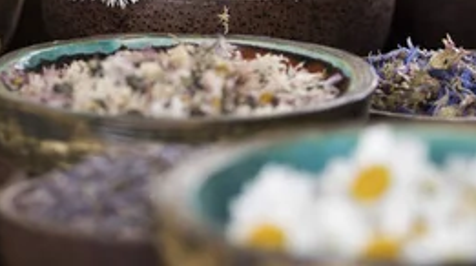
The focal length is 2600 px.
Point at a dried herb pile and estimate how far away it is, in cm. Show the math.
Location: (179, 84)
Edges: (4, 81), (340, 81)
Apparent size = 340 - 4 = 336 px
Real size: about 10.1 cm
Depth = focal length * real size / apparent size = 2600 * 10.1 / 336 = 78.2 cm
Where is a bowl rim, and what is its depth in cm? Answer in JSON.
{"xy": [290, 48], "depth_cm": 81.2}
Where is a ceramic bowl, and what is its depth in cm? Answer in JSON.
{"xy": [103, 133], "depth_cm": 74.9}
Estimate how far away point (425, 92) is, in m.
0.844
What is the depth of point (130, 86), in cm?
78.3
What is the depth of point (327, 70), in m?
0.798
